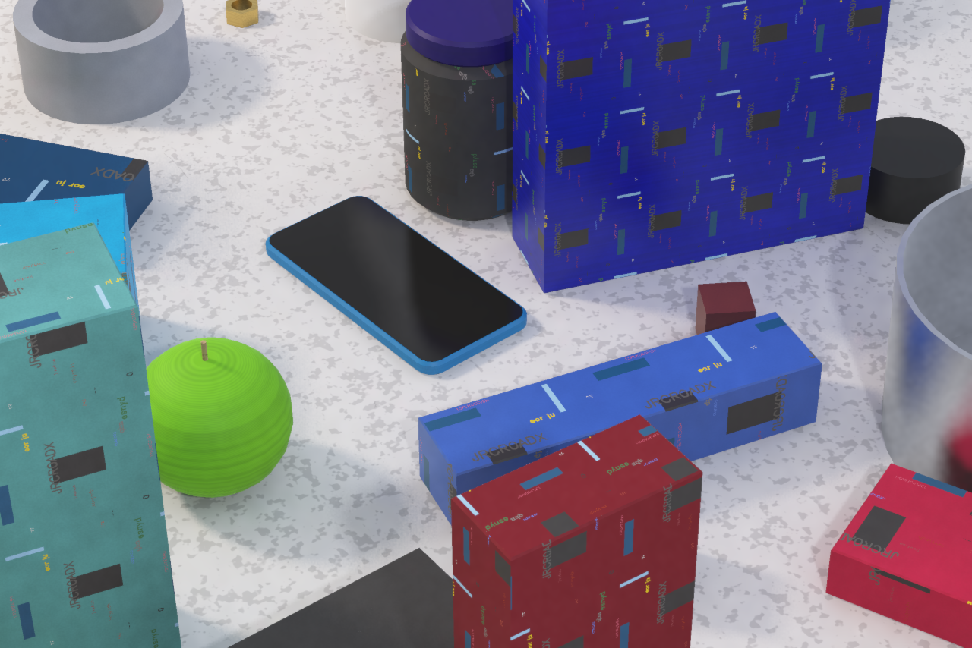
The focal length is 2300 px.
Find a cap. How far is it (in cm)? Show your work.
Pixel: (912, 167)
Edges: (871, 166), (960, 176)
Size in pixels = √((960 − 871)² + (176 − 166)²) = 90 px
Physical size ≈ 4.9 cm
Distance = focal length × physical size ÷ size in pixels = 2300 × 4.9 ÷ 90 = 125.2 cm
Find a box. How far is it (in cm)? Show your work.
Pixel: (659, 384)
Edges: (421, 478), (819, 360)
Size in pixels = √((819 − 421)² + (478 − 360)²) = 415 px
Physical size ≈ 19.7 cm
Distance = focal length × physical size ÷ size in pixels = 2300 × 19.7 ÷ 415 = 109.2 cm
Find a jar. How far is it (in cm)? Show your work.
Pixel: (459, 106)
Edges: (402, 110), (512, 110)
Size in pixels = 512 − 402 = 110 px
Physical size ≈ 6.1 cm
Distance = focal length × physical size ÷ size in pixels = 2300 × 6.1 ÷ 110 = 127.5 cm
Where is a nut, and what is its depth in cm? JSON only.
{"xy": [241, 13], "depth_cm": 140.1}
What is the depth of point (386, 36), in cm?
139.1
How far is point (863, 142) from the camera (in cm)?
120.2
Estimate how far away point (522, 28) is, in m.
1.136
